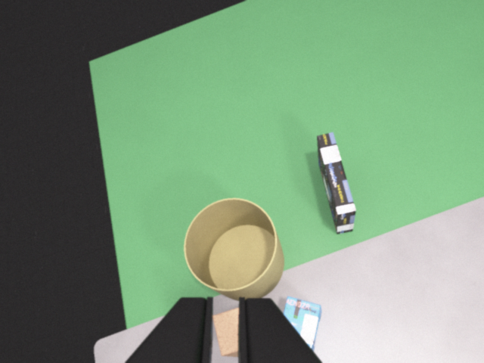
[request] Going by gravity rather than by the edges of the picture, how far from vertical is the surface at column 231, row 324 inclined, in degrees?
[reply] approx. 90 deg
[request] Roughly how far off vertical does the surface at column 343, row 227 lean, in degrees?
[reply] approx. 0 deg
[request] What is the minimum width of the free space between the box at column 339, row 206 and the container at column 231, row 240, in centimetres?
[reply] approx. 6.8 centimetres
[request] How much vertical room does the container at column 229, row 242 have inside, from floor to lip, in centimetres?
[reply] approx. 8.5 centimetres
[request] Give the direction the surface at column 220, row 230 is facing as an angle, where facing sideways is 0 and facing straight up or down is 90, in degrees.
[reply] approx. 2 deg
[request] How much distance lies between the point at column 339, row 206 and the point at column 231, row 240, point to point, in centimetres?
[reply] approx. 15.1 centimetres
